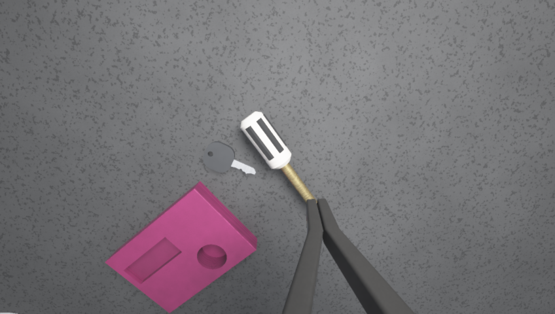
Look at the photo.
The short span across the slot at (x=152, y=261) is 2 cm.
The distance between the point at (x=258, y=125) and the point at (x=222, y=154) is 4 cm.
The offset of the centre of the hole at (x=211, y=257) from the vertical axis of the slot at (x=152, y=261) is 5 cm.
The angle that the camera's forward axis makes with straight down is 16°.
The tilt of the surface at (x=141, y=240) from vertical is 90°.
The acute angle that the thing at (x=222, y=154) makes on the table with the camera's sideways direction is 26°.
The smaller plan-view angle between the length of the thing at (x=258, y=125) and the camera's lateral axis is 55°.
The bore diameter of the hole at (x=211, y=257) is 2 cm.
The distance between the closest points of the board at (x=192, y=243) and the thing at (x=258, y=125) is 5 cm.
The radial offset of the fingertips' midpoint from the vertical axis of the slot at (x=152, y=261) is 14 cm.
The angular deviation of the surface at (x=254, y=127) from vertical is 82°.
